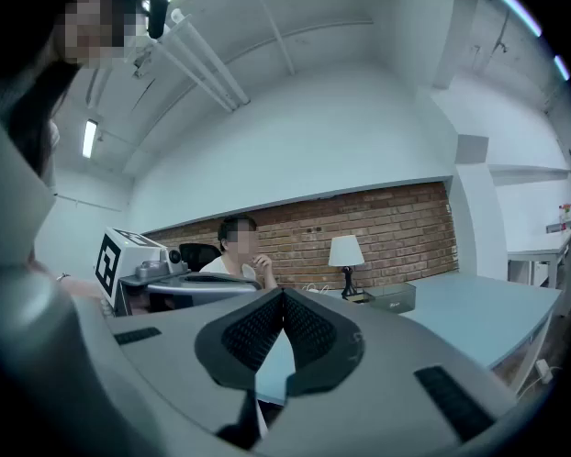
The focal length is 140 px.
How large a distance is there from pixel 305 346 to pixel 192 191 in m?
1.783

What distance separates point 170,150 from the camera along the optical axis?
187.9cm

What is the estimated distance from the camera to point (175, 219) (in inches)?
57.49

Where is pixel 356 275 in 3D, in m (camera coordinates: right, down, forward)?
(0.490, 0.330, 0.880)

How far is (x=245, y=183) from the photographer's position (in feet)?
3.702

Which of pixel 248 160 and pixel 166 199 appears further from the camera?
pixel 166 199

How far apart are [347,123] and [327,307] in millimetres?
1278

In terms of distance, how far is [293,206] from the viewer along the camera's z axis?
110.2cm

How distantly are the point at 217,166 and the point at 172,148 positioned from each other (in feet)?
5.365

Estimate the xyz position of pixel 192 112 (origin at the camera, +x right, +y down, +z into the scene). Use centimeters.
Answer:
(-143.2, -176.6, 149.3)

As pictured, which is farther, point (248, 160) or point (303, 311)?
point (248, 160)

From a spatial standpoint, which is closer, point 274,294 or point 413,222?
point 274,294

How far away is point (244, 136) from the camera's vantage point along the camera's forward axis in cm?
121.8

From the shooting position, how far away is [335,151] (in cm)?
89.3

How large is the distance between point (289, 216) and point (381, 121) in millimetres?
1075

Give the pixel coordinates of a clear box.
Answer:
(390, 295)

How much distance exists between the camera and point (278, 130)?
108.3 centimetres

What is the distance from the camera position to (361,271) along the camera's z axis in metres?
0.874
